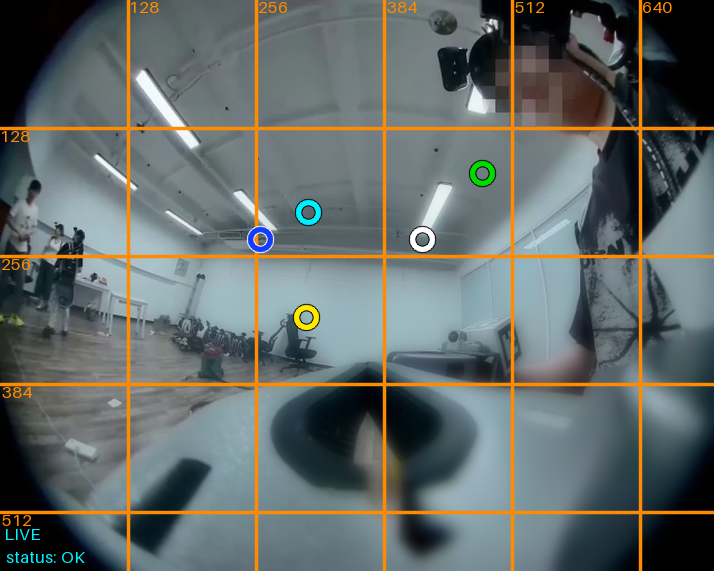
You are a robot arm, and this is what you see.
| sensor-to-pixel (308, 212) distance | 410 centimeters |
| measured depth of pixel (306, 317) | 397 centimeters |
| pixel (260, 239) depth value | 404 centimeters |
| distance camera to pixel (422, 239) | 408 centimeters |
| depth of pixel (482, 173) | 232 centimeters |
